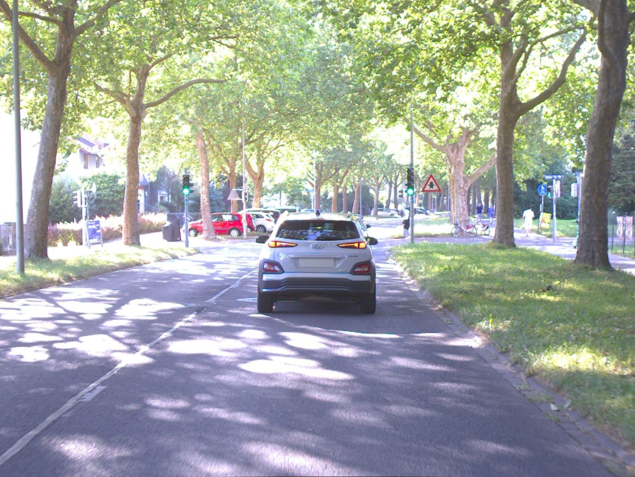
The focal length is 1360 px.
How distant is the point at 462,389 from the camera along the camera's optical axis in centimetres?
1187

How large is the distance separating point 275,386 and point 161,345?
12.9 ft

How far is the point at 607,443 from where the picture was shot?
9.16 meters

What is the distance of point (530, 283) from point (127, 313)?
323 inches

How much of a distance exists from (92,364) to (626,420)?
6.24m

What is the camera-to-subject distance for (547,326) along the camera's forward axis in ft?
52.9

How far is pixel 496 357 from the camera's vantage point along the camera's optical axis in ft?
47.9

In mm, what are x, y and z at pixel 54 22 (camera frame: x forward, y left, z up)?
(44853, 8683, 7054)

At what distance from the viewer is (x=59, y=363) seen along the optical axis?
1375 cm

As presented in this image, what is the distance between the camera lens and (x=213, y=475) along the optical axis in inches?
314

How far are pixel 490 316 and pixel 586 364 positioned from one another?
19.4ft

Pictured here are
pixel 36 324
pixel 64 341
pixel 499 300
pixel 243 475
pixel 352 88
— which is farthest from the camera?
pixel 352 88

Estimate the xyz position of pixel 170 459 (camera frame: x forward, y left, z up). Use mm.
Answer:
(8517, 916, -1371)

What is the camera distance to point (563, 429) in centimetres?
979

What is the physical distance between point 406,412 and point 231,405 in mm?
1458

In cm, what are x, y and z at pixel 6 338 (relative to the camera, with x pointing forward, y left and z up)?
(1629, 372, -119)

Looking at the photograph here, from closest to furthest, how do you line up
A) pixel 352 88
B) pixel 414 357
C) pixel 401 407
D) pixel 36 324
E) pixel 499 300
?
pixel 401 407 → pixel 414 357 → pixel 36 324 → pixel 499 300 → pixel 352 88

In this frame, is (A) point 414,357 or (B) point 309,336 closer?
(A) point 414,357

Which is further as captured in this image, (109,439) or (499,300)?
(499,300)

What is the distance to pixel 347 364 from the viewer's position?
1388 cm

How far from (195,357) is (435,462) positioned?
6.16m

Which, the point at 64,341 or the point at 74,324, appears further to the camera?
the point at 74,324

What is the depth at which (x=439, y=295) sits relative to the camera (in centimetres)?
2473
